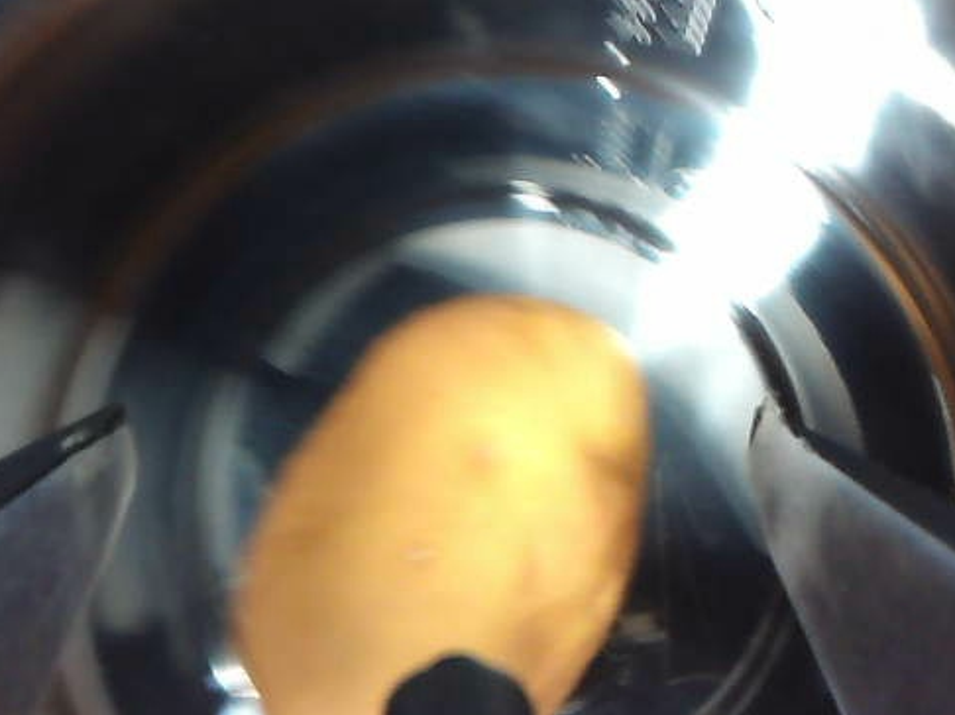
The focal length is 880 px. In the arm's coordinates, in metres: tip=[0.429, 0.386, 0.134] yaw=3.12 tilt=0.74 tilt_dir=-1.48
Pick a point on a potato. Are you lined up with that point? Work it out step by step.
Potato: pixel (447, 515)
Spot straight below the gripper: (443, 429)
Gap right in the picture ≈ 0.000 m
Gap up in the picture ≈ -0.012 m
Picture right, in the arm's axes = (cos(yaw), sin(yaw)) = (cos(3.12), sin(3.12)) = (-1.000, 0.022)
Picture up, in the arm's axes = (-sin(yaw), cos(yaw)) = (-0.022, -1.000)
Move = gap right * picture right + gap up * picture up = 0.000 * (-1.000, 0.022) + (-0.012) * (-0.022, -1.000) = (0.000, 0.012) m
Goal = tip + move = (0.429, 0.386) + (0.000, 0.012) = (0.429, 0.398) m
Length of the move = sqrt(0.000^2 + 0.012^2) = 0.012 m
Lined up (within 0.02 m)? 0.012 < 0.02, so yes
